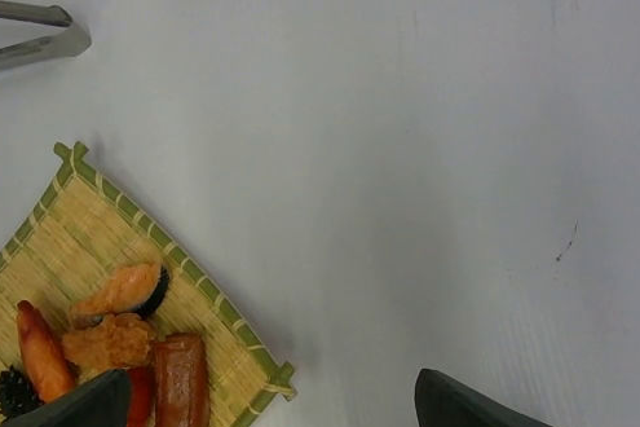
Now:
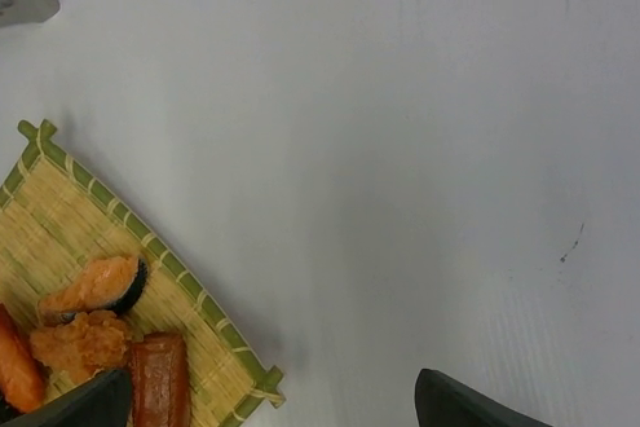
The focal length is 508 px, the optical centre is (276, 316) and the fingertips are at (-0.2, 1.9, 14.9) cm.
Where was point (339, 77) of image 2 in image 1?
[346, 95]
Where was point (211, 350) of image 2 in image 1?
[228, 349]
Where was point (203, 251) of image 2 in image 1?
[221, 258]
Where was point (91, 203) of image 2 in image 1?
[118, 216]
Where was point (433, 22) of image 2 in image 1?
[433, 40]
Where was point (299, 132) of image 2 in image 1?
[309, 148]
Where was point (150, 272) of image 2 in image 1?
[172, 278]
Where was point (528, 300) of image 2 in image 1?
[526, 299]
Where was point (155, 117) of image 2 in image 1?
[176, 137]
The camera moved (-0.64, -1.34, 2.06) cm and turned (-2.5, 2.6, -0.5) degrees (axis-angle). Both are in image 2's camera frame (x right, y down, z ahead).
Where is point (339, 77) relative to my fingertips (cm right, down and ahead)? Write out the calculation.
In image 1: (346, 95)
Lens distortion: small, but the shift is too small to rely on once the turn is undone
Estimated depth ≈ 28.9 cm
Right of the camera = (x - centre x) · depth / focal length = (339 - 276) · 28.9 / 508 = 3.6 cm
Down from the camera = (y - centre y) · depth / focal length = (77 - 316) · 28.9 / 508 = -13.6 cm
From the fingertips = (right, down, depth) - fingertips = (3.6, -13.6, 28.9) - (-0.2, 1.9, 14.9) = (3.8, -15.5, 14.0) cm
Between the fingers? no
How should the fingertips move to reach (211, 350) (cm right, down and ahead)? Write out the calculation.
In image 1: (228, 349)
Lens distortion: small
Corrected for the turn = (228, 349) rotated by (2.5, -2.6, 0.5) degrees = (205, 326)
Parallax in y = 326 - 350 = -24 px
Pixels from centre = 326 - 316 = 10 px
Depth = (focal length · move down - pixels from centre · move ahead) / parallax = (508 · (-1.34) - 10 · 2.06) / (-24) = (-680.72 - 20.6) / (-24) = -701.32 / (-24) = 29.2 cm
Right of the camera = (x - centre x) · depth / focal length = (211 - 276) · 29.2 / 508 = -3.7 cm
Down from the camera = (y - centre y) · depth / focal length = (350 - 316) · 29.2 / 508 = 2.0 cm
From the fingertips = (right, down, depth) - fingertips = (-3.7, 2.0, 29.2) - (-0.2, 1.9, 14.9) = (-3.5, 0.1, 14.3) cm
Between the fingers? no
